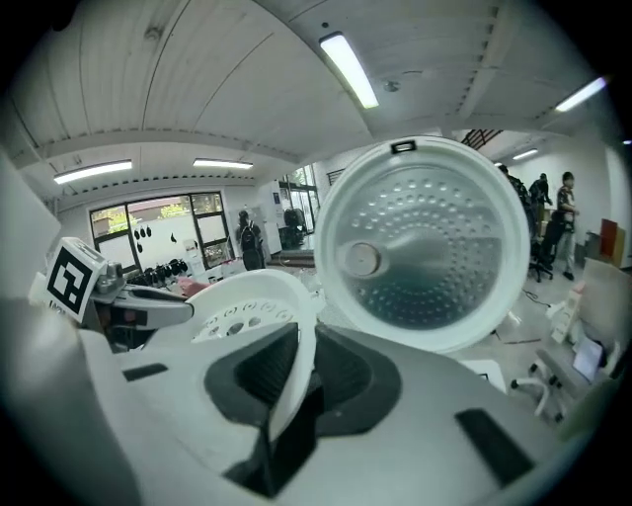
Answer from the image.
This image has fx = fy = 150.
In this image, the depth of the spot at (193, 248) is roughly 3.1 meters.
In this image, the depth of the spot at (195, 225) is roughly 3.3 meters.
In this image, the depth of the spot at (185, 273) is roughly 2.8 meters.
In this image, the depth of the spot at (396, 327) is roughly 0.2 meters.
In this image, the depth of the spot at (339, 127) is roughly 2.3 meters.
